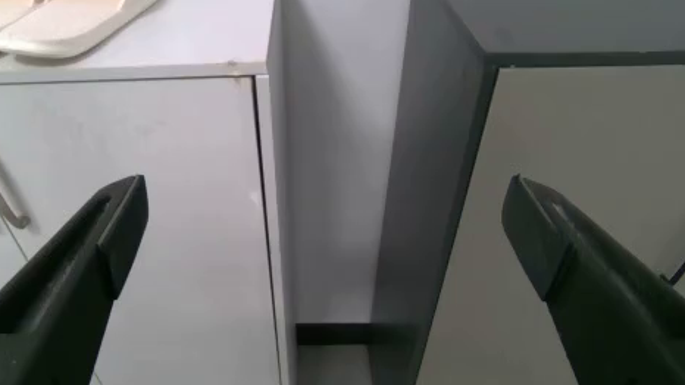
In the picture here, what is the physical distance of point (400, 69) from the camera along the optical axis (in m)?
0.764

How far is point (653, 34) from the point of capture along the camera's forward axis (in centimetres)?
49.6

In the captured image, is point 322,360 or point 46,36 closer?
point 46,36

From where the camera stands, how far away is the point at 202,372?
0.778m

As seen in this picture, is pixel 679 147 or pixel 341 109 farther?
pixel 341 109

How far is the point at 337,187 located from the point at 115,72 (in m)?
0.553

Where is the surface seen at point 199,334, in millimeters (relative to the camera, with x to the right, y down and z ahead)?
(-221, 216, 701)

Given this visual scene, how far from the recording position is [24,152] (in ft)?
1.478

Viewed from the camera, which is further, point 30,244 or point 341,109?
point 341,109

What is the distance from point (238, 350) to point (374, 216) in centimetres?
37.6

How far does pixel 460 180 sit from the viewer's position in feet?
1.717

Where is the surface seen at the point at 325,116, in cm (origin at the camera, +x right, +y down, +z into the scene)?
(-3.3, -12.7, 80.6)

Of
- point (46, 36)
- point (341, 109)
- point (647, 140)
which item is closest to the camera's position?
point (46, 36)

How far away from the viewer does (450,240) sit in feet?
1.887

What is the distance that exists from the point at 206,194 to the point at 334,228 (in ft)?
1.625

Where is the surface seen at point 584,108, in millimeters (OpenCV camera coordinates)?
(232, -82, 491)

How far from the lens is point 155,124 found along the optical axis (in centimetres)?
43.9

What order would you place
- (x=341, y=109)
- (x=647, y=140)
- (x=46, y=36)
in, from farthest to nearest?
(x=341, y=109) > (x=647, y=140) > (x=46, y=36)

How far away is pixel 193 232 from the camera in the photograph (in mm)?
544

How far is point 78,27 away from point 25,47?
0.155ft

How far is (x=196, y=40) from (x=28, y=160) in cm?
21.5

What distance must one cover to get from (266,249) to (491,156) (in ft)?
0.891

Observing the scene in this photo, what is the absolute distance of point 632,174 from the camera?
0.551 metres
